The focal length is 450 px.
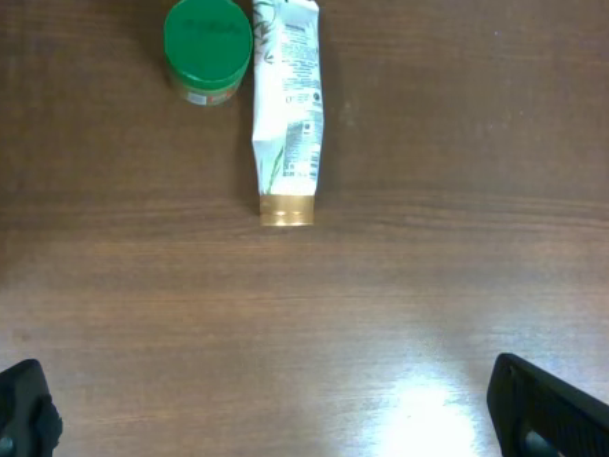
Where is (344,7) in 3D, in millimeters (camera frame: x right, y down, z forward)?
(38, -213, 432)

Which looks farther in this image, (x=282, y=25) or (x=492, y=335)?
(x=492, y=335)

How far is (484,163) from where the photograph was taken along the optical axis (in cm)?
47.4

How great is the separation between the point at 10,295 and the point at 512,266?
1.611 feet

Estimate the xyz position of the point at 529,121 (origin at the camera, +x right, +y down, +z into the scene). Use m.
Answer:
(0.237, -0.112, 0.484)

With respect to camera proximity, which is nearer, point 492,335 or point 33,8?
point 33,8

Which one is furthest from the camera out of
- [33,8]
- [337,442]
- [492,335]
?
[492,335]

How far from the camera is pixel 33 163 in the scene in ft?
1.225

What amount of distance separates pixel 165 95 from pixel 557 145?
409 millimetres

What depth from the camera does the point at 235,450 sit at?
426 mm

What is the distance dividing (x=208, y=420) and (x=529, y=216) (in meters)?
0.389

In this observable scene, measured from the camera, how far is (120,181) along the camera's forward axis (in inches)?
15.39

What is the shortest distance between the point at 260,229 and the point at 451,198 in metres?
0.199

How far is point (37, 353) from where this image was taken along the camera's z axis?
381mm

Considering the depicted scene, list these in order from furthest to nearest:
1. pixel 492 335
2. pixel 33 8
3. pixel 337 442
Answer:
pixel 492 335
pixel 337 442
pixel 33 8

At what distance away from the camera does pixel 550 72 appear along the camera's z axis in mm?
488

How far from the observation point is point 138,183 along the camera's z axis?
1.295 feet

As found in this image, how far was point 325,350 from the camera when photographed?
17.44 inches

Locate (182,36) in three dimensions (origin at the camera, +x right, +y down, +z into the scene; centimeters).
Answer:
(-9.0, -14.0, 31.8)

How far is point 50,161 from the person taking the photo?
37.6 cm

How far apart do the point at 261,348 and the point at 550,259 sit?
0.324 metres

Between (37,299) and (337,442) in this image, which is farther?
(337,442)

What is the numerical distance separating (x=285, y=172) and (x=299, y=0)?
0.523ft
